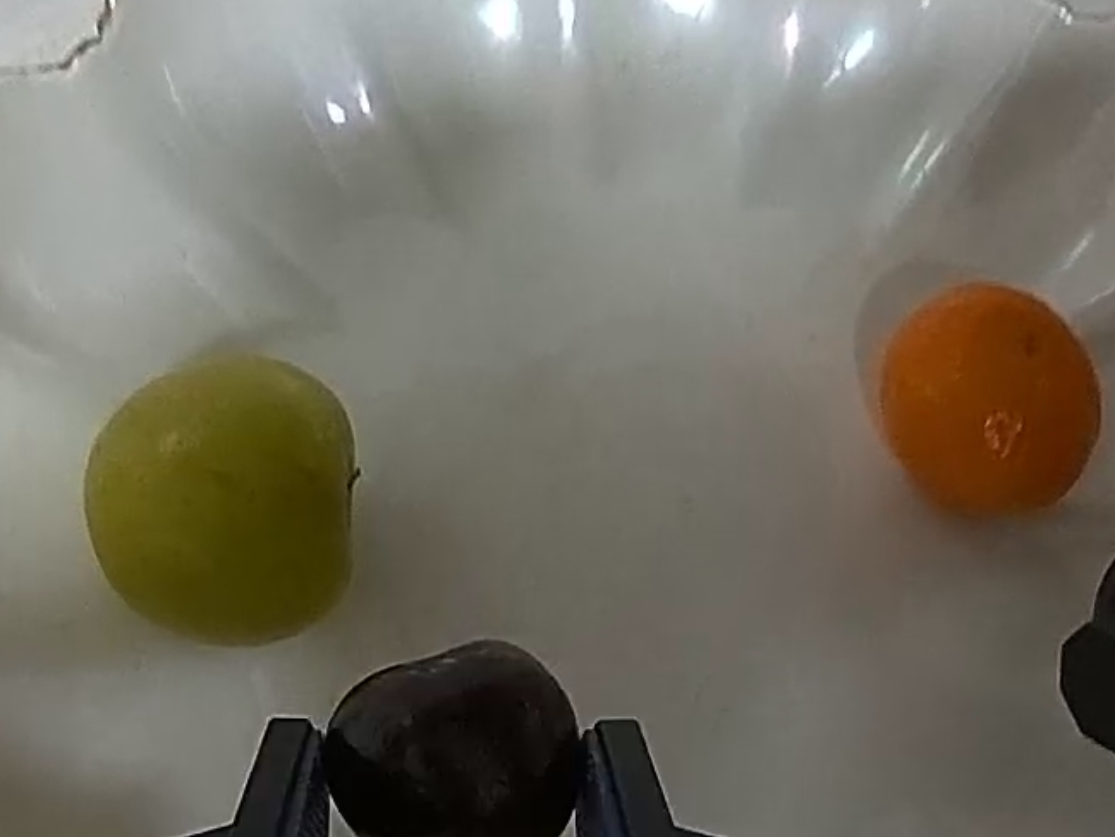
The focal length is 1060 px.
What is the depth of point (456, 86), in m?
0.222
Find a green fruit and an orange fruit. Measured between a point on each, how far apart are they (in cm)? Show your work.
Green fruit: pixel (219, 482), depth ≈ 15.8 cm
Orange fruit: pixel (992, 396), depth ≈ 17.4 cm
Gap in the image plane ≈ 13.4 cm
Depth gap = 17.4 - 15.8 = 1.6 cm
Total distance = √(gap in the image plane² + depth gap²) = √(13.4² + 1.6²) = 13.5 cm
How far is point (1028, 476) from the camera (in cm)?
17.8
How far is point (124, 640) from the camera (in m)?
0.177
